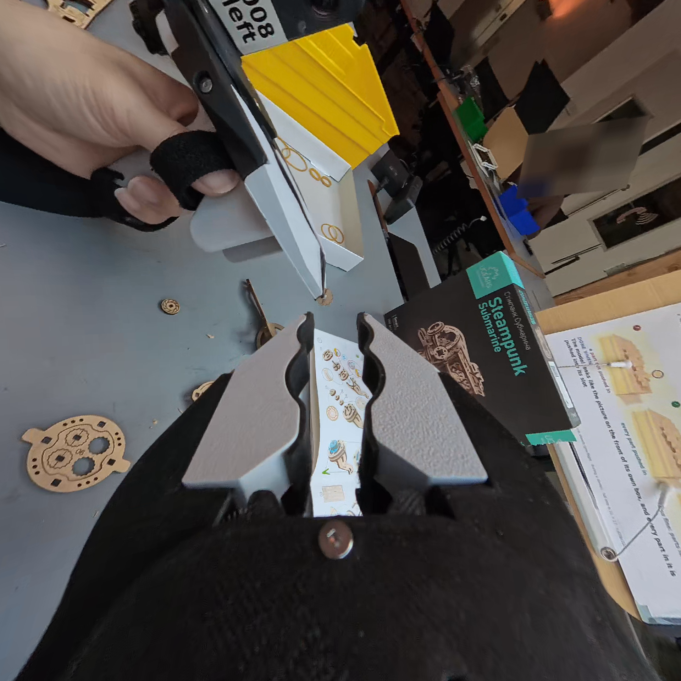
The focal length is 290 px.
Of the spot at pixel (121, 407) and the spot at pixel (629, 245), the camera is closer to the spot at pixel (121, 407).
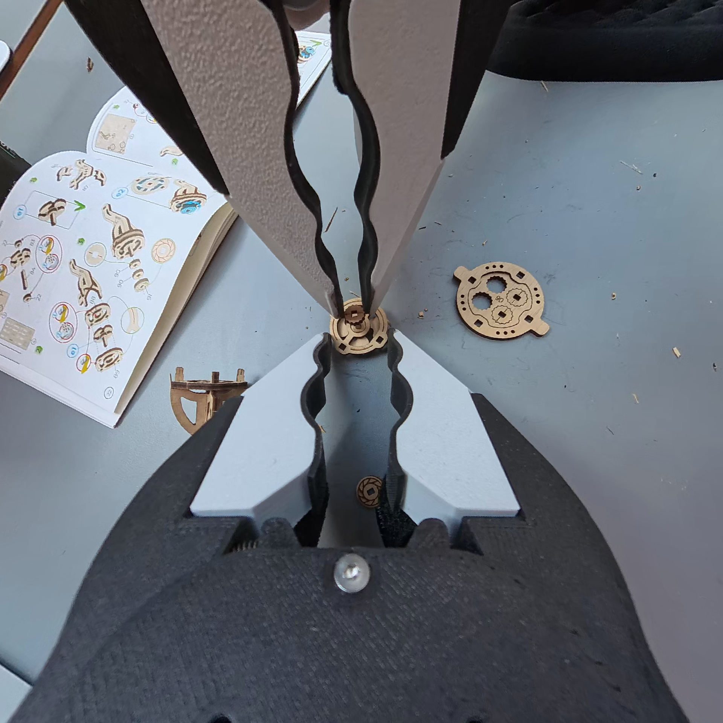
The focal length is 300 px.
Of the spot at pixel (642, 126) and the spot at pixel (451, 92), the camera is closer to the spot at pixel (451, 92).
